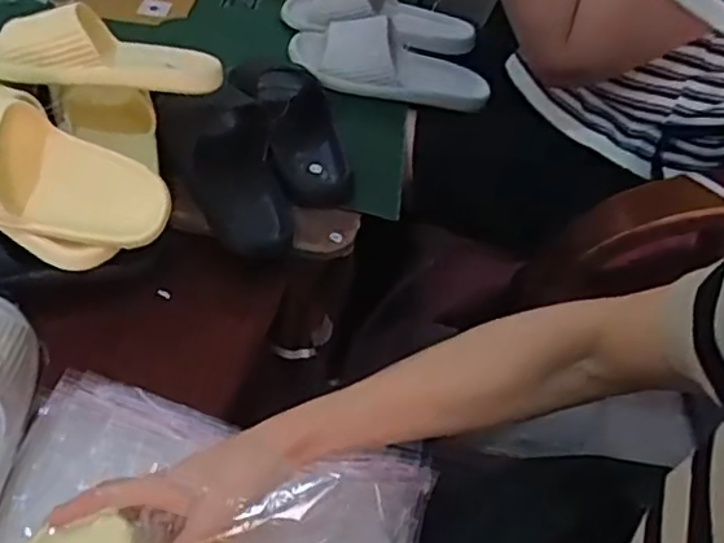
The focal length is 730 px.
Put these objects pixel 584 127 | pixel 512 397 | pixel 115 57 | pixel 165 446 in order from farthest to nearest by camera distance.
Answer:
pixel 584 127, pixel 115 57, pixel 165 446, pixel 512 397

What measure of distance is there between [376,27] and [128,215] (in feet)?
1.595

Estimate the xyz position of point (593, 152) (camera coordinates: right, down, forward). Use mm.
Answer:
(282, -147, 922)

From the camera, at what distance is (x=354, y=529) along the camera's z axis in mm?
489

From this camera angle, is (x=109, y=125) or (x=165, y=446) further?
(x=109, y=125)

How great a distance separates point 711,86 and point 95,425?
0.732m

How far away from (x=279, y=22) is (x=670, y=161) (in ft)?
1.851

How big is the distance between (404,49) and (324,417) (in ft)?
2.244

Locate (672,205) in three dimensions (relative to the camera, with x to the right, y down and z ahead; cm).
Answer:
(30.7, -6.6, 75.9)

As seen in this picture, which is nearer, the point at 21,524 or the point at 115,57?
the point at 21,524

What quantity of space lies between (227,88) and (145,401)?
36.5 cm

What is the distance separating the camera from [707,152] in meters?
0.906

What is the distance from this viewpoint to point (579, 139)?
92.7cm

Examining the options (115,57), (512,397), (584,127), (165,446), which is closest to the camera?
(512,397)

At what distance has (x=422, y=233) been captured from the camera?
0.984 meters

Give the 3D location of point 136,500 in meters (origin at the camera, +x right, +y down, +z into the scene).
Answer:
(-0.152, 0.154, 0.484)

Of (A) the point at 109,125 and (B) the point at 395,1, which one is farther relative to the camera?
(B) the point at 395,1

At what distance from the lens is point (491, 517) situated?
1.556 ft

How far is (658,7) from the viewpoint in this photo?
2.420ft

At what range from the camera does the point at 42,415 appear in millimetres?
584

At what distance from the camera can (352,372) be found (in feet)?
3.356

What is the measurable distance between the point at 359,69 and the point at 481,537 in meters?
0.644

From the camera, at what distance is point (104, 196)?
0.618m
